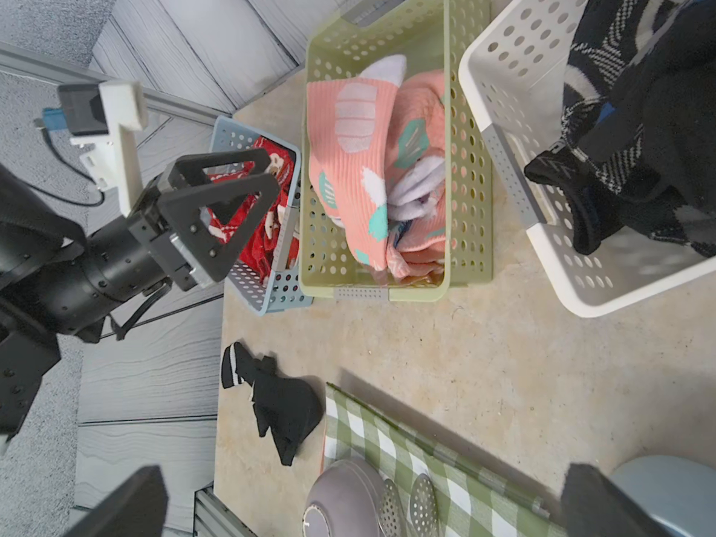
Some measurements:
Q1. distance left right from fingers to the green basket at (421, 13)? Use a full sentence.
A1. The sideways correction needed to align the end effector with the green basket is 5.4 centimeters to the right.

Q2. please estimate depth for the green basket
Use a full sentence.
A2. The distance from the camera to the green basket is 43.5 centimeters.

Q3. Determine the vertical component, in the gripper camera image, of the green basket's offset from the gripper's pointing line. Use a full sentence.
A3. Aligning the fingers with the green basket, as seen in the wrist camera, takes a vertical move of 9.8 centimeters up.

